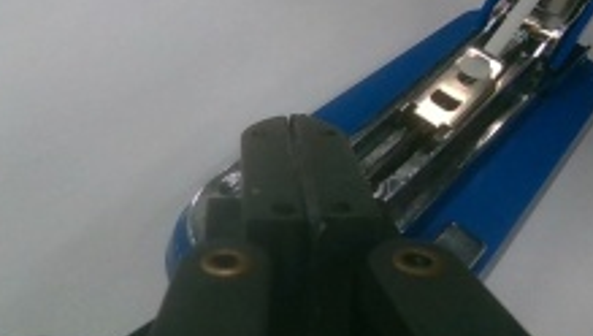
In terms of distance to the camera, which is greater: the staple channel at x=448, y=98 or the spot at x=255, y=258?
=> The staple channel at x=448, y=98, by depth.
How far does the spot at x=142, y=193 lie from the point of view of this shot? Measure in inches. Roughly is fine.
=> 6 in, roughly.
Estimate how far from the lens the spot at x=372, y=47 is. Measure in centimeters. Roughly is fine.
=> About 19 cm.
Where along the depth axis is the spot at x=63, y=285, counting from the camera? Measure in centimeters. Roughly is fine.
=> That's 13 cm.
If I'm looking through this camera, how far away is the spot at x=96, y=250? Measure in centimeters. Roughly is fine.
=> Maybe 13 cm.
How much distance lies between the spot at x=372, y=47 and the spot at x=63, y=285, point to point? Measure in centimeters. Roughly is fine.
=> Roughly 12 cm in a straight line.
